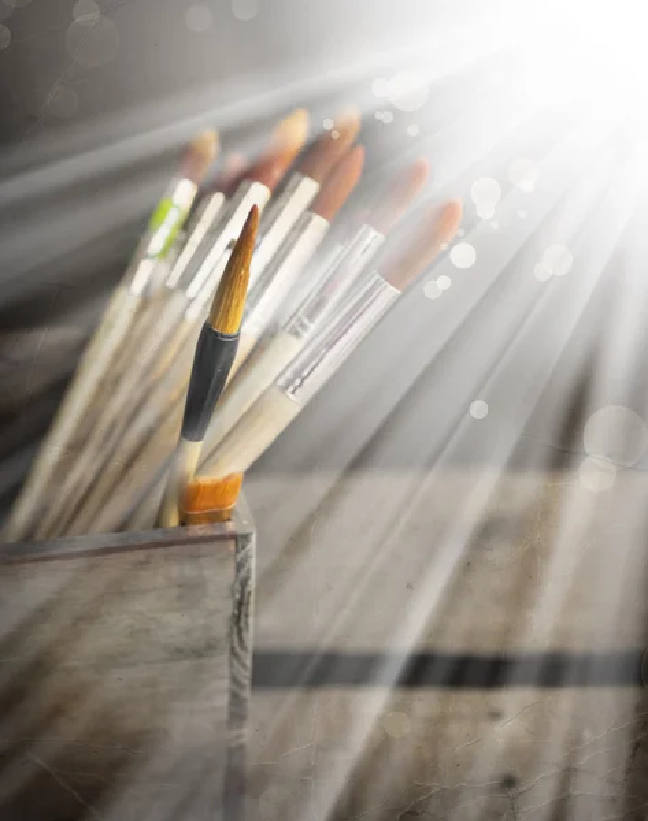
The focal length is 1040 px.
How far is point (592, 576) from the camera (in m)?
0.375
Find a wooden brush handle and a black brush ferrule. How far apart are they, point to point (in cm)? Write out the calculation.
Wooden brush handle: pixel (122, 405), depth ≈ 29.5 cm
Black brush ferrule: pixel (207, 379), depth ≈ 26.5 cm
Offset across the image ≈ 2.8 cm
Depth offset = 29.5 - 26.5 = 3.0 cm
Total distance = √(offset across the image² + depth offset²) = √(2.8² + 3.0²) = 4.1 cm
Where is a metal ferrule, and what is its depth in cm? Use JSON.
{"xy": [337, 338], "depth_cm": 29.2}
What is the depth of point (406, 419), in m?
0.357
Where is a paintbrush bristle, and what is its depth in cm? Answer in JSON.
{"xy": [234, 279], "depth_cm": 25.5}
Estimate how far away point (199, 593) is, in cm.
27.8
